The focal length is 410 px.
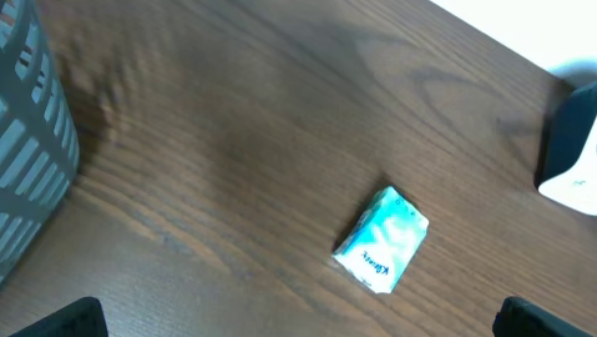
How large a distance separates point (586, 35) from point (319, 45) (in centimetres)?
27.8

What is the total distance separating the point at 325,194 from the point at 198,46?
17.5cm

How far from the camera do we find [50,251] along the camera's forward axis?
0.29 metres

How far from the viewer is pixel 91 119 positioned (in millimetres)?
326

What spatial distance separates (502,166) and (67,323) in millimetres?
429

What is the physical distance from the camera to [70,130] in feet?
0.92

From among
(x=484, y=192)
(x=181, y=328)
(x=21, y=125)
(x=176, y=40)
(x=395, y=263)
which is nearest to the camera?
(x=21, y=125)

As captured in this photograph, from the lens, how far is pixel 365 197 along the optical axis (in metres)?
0.37

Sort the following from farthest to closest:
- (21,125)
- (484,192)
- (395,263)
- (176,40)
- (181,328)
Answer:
(484,192) → (176,40) → (395,263) → (181,328) → (21,125)

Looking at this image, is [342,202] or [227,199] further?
[342,202]

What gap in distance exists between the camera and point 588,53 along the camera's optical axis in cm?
43.4

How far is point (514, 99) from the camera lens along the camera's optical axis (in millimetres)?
449

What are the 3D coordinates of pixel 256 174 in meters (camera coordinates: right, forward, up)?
(-0.037, 0.350, -0.005)

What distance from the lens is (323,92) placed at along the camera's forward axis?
1.272 ft

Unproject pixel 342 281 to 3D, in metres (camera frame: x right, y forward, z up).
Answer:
(0.037, 0.345, -0.097)

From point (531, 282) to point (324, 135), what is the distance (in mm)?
251

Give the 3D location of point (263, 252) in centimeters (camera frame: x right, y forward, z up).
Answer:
(-2.9, 33.4, -7.0)

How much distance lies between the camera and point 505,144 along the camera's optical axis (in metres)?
0.43

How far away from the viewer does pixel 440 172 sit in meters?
0.40

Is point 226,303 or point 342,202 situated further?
point 342,202

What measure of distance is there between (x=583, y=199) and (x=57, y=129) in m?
0.47

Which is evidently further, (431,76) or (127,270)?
(431,76)

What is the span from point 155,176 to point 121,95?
0.07 meters
